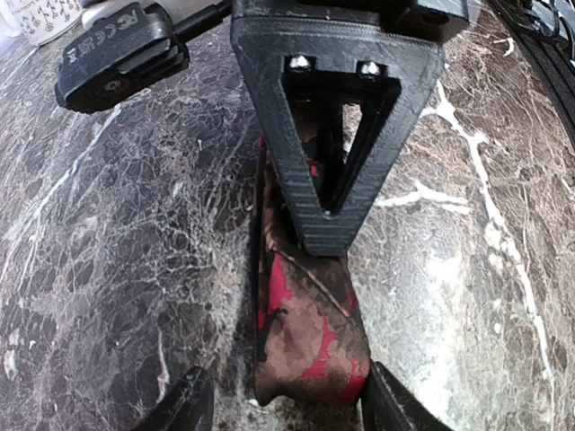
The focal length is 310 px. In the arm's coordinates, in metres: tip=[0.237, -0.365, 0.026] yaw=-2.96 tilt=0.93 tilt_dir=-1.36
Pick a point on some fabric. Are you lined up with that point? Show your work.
Fabric: pixel (312, 349)
Going straight down, the gripper lands at: (287, 380)
Offset right in the picture: about 0.008 m
Offset up in the picture: about 0.009 m
Picture right, in the arm's axes = (cos(yaw), sin(yaw)) = (cos(-2.96), sin(-2.96)) = (-0.984, -0.181)
Picture up, in the arm's axes = (-sin(yaw), cos(yaw)) = (0.181, -0.984)
Move = offset right * picture right + offset up * picture up = 0.008 * (-0.984, -0.181) + 0.009 * (0.181, -0.984) = (-0.006, -0.010) m
Goal = tip + move = (0.237, -0.365) + (-0.006, -0.010) = (0.231, -0.375) m
Length of the move = sqrt((-0.006)^2 + (-0.010)^2) = 0.012 m
Lined up (within 0.02 m)? 0.012 < 0.02, so yes
